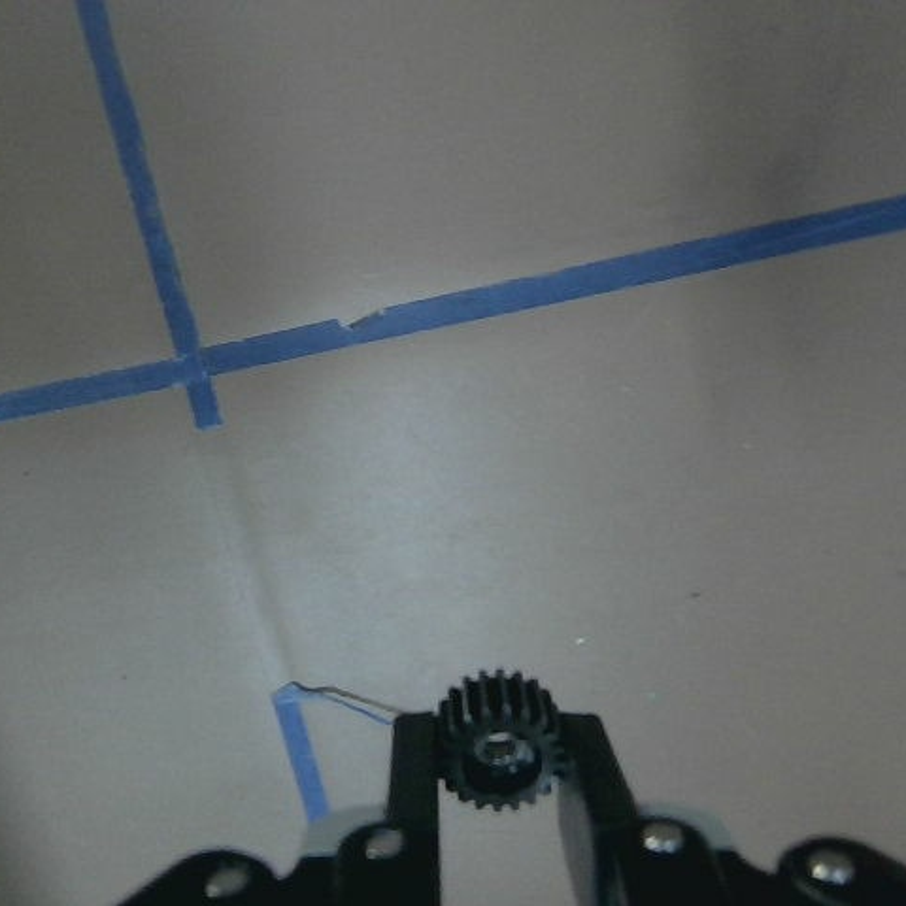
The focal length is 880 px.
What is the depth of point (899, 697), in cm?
29.3
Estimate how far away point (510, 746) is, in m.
0.14
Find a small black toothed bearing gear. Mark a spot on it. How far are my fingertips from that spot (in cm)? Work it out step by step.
Where the fingertips would meet: at (496, 769), depth ≈ 16.0 cm
Small black toothed bearing gear: at (497, 721), depth ≈ 14.0 cm
Forward = object depth - fingertip depth = 14.0 - 16.0 = -2.0 cm
Right of the fingertips ≈ -0.1 cm
Down from the fingertips ≈ -1.5 cm
Distance = √(forward² + right² + down²) = √((-2.0)² + (-0.1)² + (-1.5)²) = 2.5 cm
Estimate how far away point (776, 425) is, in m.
0.28
